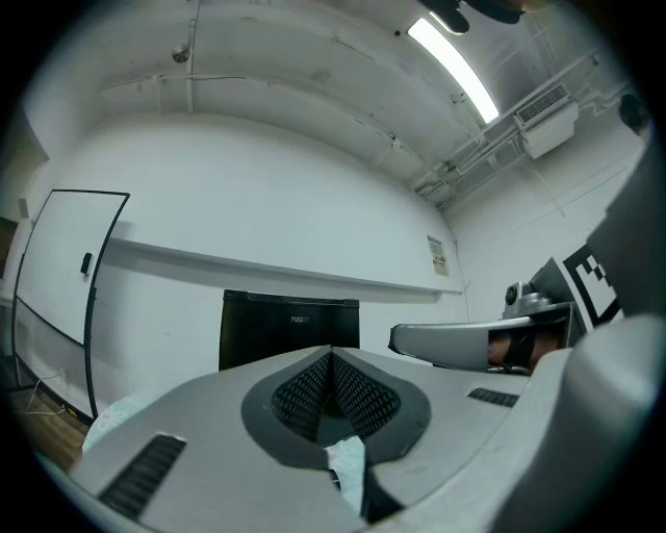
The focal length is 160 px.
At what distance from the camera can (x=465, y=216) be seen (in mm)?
2142

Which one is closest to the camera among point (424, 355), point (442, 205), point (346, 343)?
point (424, 355)

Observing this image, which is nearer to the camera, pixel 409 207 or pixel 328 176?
pixel 328 176

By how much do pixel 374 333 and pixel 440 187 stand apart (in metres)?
2.39

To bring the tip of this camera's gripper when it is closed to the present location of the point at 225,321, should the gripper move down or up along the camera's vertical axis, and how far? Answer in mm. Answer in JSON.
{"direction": "down", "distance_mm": 82}

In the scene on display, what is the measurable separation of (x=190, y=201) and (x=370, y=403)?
4.214 feet

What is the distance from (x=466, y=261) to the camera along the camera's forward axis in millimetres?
2072

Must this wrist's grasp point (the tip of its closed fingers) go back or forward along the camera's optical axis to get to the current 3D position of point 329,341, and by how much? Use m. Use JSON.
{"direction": "forward", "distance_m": 0.313}

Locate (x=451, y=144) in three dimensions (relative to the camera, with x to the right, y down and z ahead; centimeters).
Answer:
(160.8, -166.5, 150.0)

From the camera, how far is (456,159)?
164.6cm

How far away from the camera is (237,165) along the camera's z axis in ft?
3.27

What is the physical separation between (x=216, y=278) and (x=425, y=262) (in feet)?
6.56

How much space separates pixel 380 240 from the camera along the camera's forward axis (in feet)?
4.64

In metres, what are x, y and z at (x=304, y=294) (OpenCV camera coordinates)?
(-0.200, 0.195, 1.096)

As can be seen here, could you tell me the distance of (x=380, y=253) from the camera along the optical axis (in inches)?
53.78

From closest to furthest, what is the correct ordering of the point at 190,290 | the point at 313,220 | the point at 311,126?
the point at 190,290
the point at 313,220
the point at 311,126

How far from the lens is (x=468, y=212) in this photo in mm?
2095

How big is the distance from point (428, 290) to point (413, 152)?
1692 mm

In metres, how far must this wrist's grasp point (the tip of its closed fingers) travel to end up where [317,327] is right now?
0.34

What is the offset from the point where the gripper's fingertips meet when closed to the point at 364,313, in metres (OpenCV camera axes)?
(0.260, 0.341, 1.154)

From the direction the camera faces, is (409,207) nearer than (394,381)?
No

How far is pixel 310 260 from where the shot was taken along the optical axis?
1040mm

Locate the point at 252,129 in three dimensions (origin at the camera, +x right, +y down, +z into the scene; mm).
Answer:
(-800, -1371, 1169)

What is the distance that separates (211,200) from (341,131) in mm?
1522

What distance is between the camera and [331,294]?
3.893 feet

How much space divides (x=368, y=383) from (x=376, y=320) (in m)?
1.34

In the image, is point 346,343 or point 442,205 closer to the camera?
point 346,343
